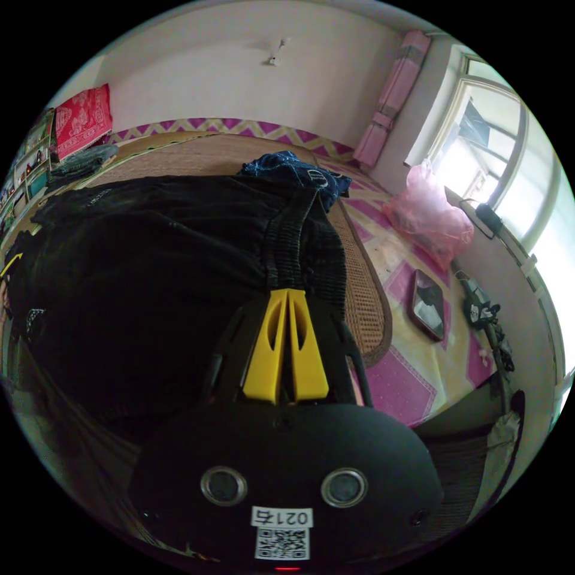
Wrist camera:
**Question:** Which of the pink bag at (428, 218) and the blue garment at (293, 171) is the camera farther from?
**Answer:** The pink bag

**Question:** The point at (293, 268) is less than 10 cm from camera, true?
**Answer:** No

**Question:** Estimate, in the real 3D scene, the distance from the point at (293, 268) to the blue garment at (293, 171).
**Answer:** 40.8 cm

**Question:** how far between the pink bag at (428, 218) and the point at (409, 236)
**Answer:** 13.5 cm

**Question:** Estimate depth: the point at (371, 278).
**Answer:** 34.5 cm

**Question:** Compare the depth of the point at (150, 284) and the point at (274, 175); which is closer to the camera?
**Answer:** The point at (150, 284)

